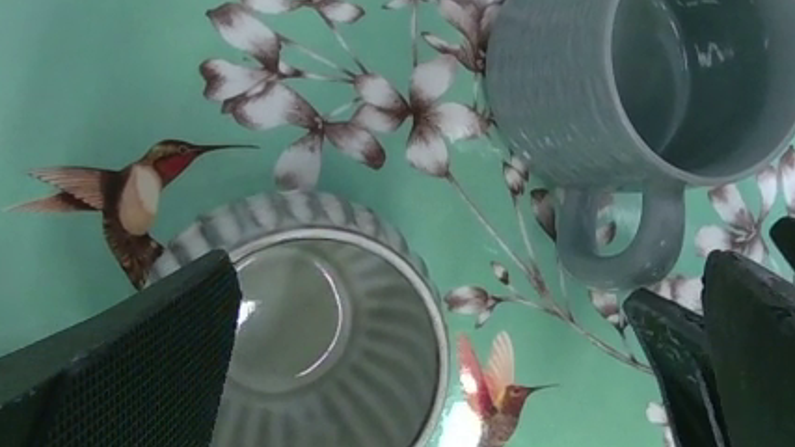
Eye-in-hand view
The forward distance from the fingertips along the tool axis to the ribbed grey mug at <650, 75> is 0.183 metres.
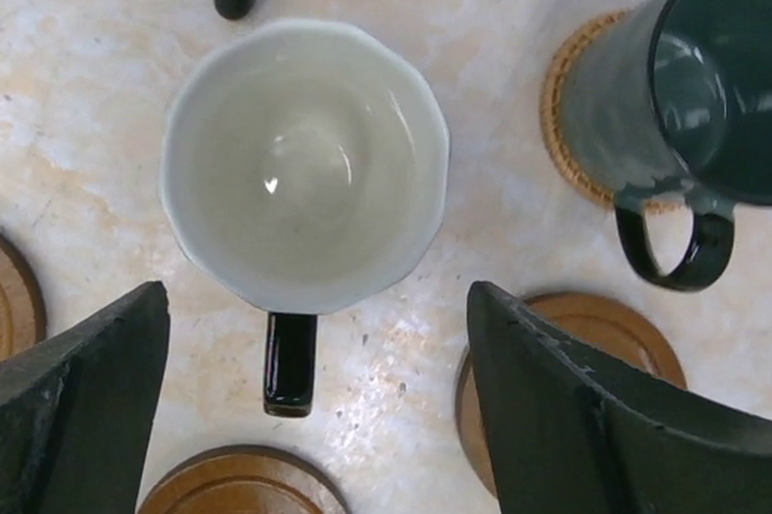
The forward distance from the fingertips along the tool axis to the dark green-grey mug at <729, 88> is 0.147 metres.
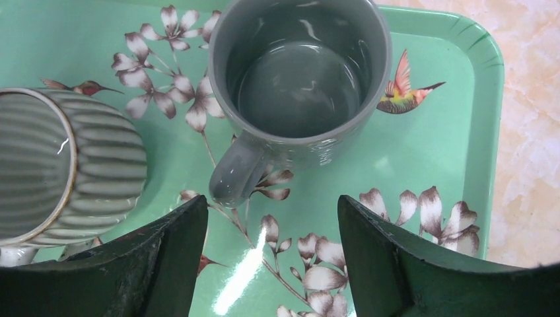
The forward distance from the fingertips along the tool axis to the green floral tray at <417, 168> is 0.052 metres.
